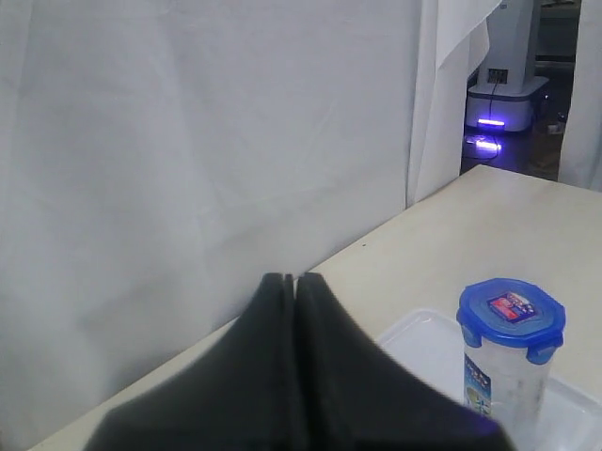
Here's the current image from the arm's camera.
Camera-to-spot at pixel x=213, y=18 range? -> 53.0 cm, roughly.
From the camera, how far is the spot at pixel x=451, y=241? -> It's roughly 83.1 cm from the lens.
Distance of the spot at pixel x=113, y=85 from the lens? -> It's about 48.3 cm away.
Can you tell how far the spot at pixel x=23, y=66 is from the camera? -> About 42.3 cm from the camera.
the depth at the spot at pixel x=39, y=86? -> About 43.9 cm from the camera.
Depth to the spot at pixel x=19, y=274, please. -> It's roughly 49.1 cm from the lens.
